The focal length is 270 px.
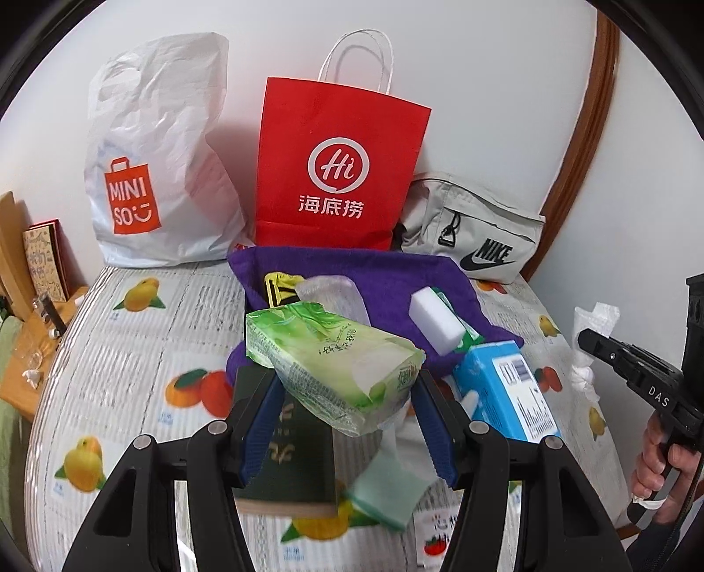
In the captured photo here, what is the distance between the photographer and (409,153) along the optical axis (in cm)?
33.8

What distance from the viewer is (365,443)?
24.2cm

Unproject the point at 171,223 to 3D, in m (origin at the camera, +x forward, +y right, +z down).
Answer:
(0.275, -0.220, -0.103)

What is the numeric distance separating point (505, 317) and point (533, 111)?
1.605 ft

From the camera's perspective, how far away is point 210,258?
0.36m

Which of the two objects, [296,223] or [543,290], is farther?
[543,290]

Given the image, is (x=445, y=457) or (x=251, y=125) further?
(x=251, y=125)

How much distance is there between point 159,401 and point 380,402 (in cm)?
24.4

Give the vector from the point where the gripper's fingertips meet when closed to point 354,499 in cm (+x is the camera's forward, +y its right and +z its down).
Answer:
(6.0, 0.6, 13.2)

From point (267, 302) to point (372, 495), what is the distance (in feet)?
0.78

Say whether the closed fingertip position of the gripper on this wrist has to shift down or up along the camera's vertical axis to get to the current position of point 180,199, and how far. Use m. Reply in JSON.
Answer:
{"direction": "up", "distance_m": 0.159}

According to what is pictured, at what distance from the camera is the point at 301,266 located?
384mm

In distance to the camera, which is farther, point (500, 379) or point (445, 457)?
point (500, 379)

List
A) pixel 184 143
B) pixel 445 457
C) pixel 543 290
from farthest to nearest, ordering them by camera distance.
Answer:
1. pixel 543 290
2. pixel 184 143
3. pixel 445 457

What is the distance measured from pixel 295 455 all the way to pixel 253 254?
0.892 ft

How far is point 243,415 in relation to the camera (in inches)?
3.06

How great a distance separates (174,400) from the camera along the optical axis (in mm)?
221

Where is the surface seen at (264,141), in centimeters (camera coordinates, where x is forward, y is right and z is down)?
(30.2, -11.1, -22.1)

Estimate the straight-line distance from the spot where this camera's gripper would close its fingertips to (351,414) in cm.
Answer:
4.2

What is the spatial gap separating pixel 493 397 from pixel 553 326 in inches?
14.97

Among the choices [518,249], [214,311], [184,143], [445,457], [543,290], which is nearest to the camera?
[445,457]

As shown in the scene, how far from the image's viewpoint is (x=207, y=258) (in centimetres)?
35.2

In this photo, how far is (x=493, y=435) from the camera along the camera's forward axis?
0.07 meters

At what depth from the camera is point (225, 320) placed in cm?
30.7

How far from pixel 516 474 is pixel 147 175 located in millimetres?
376

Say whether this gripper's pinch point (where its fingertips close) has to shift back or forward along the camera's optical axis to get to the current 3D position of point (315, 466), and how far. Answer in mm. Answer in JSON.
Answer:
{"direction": "forward", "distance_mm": 33}

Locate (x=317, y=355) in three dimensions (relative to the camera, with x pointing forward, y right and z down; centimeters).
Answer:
(10.2, -1.1, 1.9)
